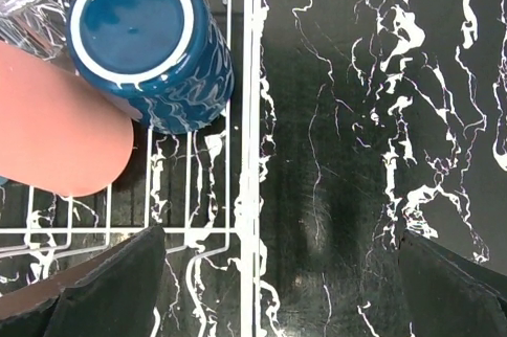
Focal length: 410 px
Which side of the navy mug at [145, 39] are the jaws on in the picture, left or right?

right

in this photo, which way does the salmon-pink tumbler at [25, 120] have to slide to end up at the navy mug at [145, 39]: right or left?

right

Up or down in the image: which way must the navy mug at [145, 39] move to reach the salmon-pink tumbler at [25, 120]?

down

